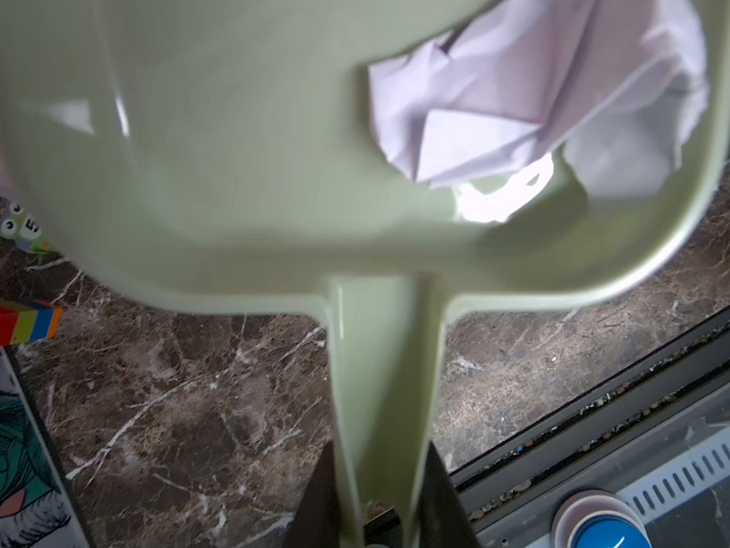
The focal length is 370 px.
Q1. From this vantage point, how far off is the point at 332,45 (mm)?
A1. Its depth is about 63 millimetres.

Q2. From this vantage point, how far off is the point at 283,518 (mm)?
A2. Its depth is about 417 millimetres.

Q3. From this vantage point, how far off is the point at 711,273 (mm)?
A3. Its depth is about 372 millimetres.

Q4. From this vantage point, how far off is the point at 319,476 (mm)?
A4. Its depth is about 73 millimetres.

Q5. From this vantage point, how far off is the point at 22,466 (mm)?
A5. Its depth is about 466 millimetres.

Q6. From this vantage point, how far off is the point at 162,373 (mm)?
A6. Its depth is about 431 millimetres.

